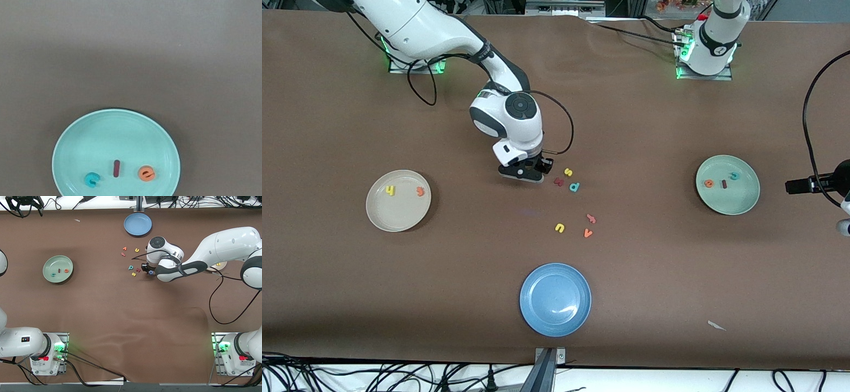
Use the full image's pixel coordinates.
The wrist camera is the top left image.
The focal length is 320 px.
The spot at pixel (53, 146) sits 50 centimeters from the camera.
From the lens, the spot at pixel (182, 98) is about 48 centimeters away.
Going straight from the green plate seen at (117, 147) to the spot at pixel (53, 146) covers 10 centimeters.
